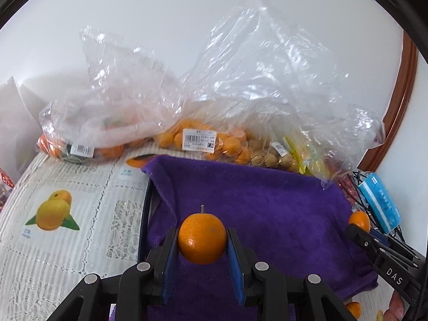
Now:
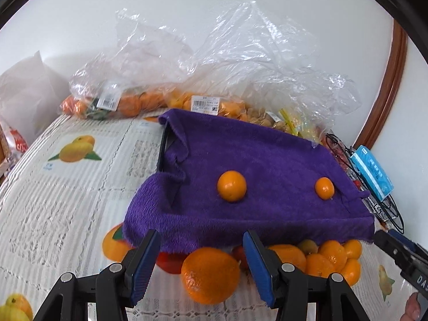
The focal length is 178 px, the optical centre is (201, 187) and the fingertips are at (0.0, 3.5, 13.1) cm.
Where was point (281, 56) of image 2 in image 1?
[301, 92]
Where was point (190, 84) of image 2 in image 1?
[180, 118]
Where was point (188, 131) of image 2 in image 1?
[177, 183]
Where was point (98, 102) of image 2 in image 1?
[71, 148]
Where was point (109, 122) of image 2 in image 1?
[87, 169]
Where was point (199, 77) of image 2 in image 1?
[190, 111]
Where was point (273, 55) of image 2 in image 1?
[291, 94]
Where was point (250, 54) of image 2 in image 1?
[259, 91]
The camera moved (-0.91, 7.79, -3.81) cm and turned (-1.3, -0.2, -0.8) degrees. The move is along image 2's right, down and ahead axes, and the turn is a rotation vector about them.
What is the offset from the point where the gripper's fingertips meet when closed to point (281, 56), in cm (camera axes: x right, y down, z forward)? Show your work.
In image 1: (301, 92)
Lens distortion: too large to triangulate
Depth: about 15.5 cm
Right of the camera: about 9.7 cm
Down from the camera: about -15.8 cm
From the fingertips = (right, down, depth) - fingertips = (9.7, -15.8, 15.5) - (0.0, 3.5, 13.1) = (9.7, -19.3, 2.4) cm
Would the fingertips close on that exact spot? no
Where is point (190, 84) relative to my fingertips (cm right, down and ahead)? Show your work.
In image 1: (180, 118)
Lens distortion: too large to triangulate
Depth: about 27.9 cm
Right of the camera: about -2.0 cm
Down from the camera: about -18.3 cm
From the fingertips = (right, down, depth) - fingertips = (-2.0, -18.3, 27.9) - (0.0, 3.5, 13.1) = (-2.0, -21.8, 14.8) cm
Would the fingertips close on that exact spot? no
